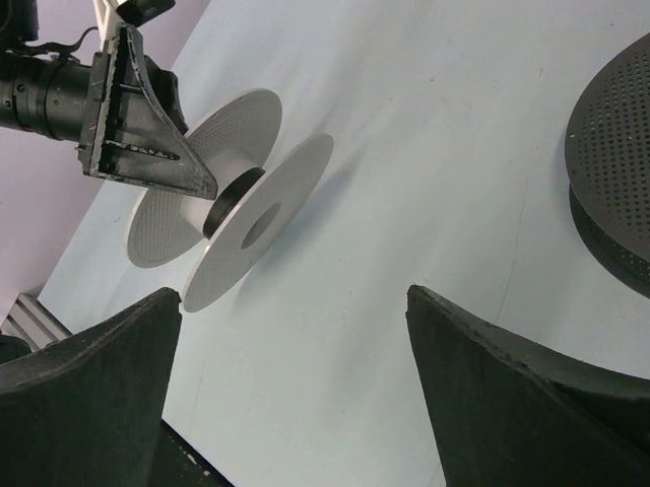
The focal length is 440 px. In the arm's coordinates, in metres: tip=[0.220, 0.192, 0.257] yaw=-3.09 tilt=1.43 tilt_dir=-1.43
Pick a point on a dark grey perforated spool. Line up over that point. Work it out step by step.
Dark grey perforated spool: pixel (641, 157)
Where the gripper would land: (468, 404)
Gap right in the picture ≈ 0.145 m
Gap up in the picture ≈ 0.121 m
Picture right, in the arm's axes = (cos(yaw), sin(yaw)) = (cos(-3.09), sin(-3.09)) = (-0.999, -0.052)
Picture up, in the arm's axes = (-sin(yaw), cos(yaw)) = (0.052, -0.999)
Move = gap right * picture right + gap up * picture up = 0.145 * (-0.999, -0.052) + 0.121 * (0.052, -0.999) = (-0.139, -0.128) m
New position = tip + move = (0.220, 0.192) + (-0.139, -0.128) = (0.081, 0.064) m
Distance to move = sqrt((-0.139)^2 + (-0.128)^2) = 0.189 m
Lined up before moving (within 0.02 m)? 0.189 >= 0.02, so no
